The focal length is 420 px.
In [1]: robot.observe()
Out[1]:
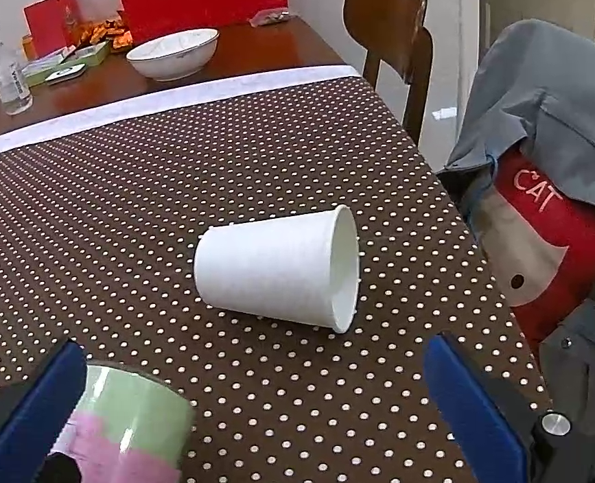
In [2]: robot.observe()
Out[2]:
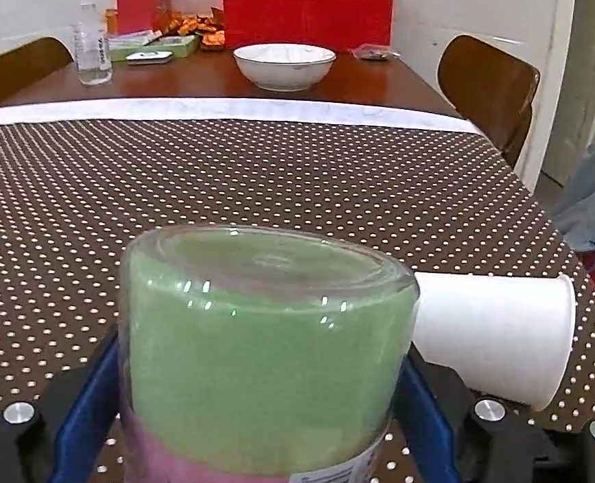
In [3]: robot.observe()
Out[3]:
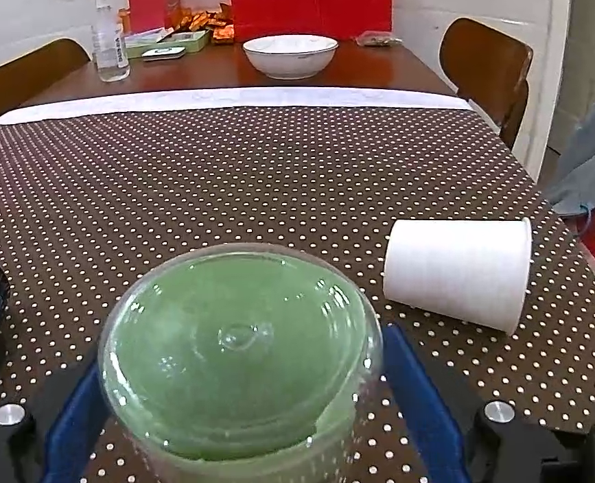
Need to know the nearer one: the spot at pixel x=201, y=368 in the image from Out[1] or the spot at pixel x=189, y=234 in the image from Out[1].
spot at pixel x=201, y=368 in the image from Out[1]
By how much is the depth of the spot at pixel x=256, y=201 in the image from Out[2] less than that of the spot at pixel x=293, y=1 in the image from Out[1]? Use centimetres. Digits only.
73.8
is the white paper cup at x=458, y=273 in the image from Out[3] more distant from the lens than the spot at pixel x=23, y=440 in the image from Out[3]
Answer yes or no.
Yes
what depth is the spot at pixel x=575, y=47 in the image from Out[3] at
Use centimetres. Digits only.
175.0
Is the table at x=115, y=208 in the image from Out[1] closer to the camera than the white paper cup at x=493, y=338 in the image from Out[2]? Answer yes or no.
No
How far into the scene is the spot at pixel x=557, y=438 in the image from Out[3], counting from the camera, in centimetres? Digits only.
7.2
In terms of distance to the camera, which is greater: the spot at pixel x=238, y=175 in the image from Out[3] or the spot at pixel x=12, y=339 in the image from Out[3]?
spot at pixel x=238, y=175 in the image from Out[3]
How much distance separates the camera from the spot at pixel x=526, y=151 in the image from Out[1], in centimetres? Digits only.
50.3
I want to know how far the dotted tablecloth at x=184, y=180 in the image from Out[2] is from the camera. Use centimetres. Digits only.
39.4
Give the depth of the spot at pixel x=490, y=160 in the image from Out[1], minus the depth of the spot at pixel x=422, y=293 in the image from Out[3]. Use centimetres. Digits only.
24.1
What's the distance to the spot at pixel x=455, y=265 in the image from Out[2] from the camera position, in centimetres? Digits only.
30.6
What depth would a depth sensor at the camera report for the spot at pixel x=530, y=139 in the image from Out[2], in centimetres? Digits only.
129.1
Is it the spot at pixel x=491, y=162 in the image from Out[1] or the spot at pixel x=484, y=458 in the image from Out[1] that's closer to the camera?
spot at pixel x=484, y=458 in the image from Out[1]
